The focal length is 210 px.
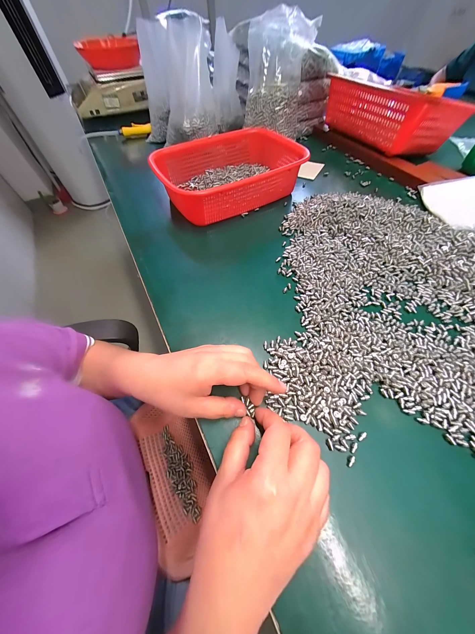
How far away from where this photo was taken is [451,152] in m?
0.530

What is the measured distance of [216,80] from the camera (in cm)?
60.3

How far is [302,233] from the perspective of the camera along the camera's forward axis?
0.385 meters

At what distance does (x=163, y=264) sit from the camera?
1.197 ft

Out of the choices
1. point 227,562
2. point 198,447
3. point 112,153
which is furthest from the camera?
point 112,153

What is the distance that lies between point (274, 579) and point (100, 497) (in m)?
0.157

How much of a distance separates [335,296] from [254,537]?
0.266 metres

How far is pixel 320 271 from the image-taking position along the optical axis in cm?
32.4

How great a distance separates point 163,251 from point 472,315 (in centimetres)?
47.0

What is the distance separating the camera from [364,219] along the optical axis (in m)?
0.376

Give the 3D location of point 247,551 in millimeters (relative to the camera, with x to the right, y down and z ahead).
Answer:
(6, 150, 136)

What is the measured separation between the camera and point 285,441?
172 mm

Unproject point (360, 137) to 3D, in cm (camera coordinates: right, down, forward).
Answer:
(30.5, -44.6, 52.5)

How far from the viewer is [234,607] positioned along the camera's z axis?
0.435 feet

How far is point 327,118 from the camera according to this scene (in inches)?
23.06

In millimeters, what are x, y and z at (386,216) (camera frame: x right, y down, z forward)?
(263, -178, 373)

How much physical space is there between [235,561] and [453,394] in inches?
10.18

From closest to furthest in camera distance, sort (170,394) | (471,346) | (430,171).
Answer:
1. (170,394)
2. (471,346)
3. (430,171)

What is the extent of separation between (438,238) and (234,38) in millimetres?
766

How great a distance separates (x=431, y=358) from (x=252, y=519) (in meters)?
0.254

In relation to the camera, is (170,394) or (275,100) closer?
(170,394)

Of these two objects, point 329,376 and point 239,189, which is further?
point 239,189

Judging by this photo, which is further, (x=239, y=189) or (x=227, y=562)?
(x=239, y=189)
